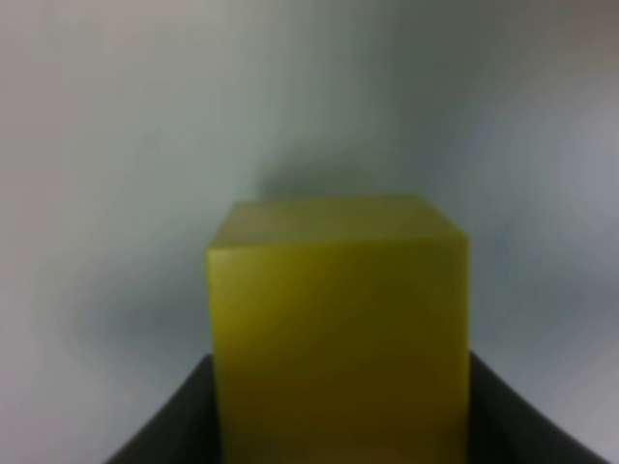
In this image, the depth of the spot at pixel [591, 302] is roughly 0.163 m.
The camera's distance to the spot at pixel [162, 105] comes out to 0.123 m.
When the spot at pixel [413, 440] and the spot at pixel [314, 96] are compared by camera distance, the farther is the spot at pixel [314, 96].
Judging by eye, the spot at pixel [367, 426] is 0.102 m from the camera.
